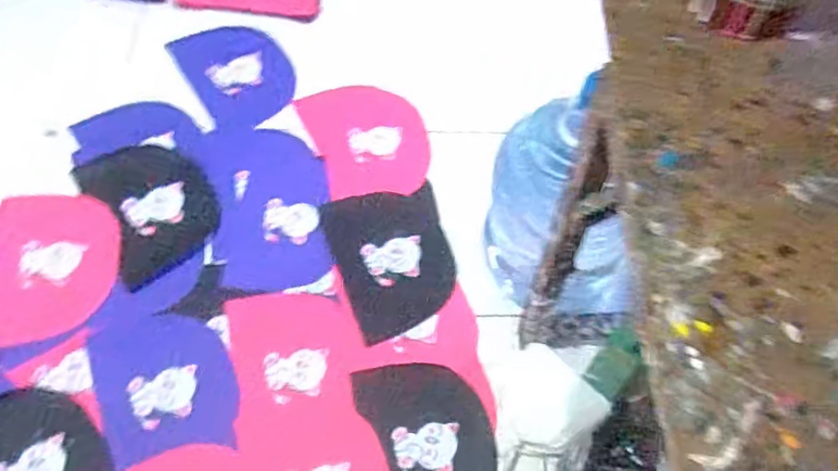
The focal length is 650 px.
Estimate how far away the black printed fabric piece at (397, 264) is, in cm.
117.6
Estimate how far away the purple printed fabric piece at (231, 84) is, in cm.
135.0
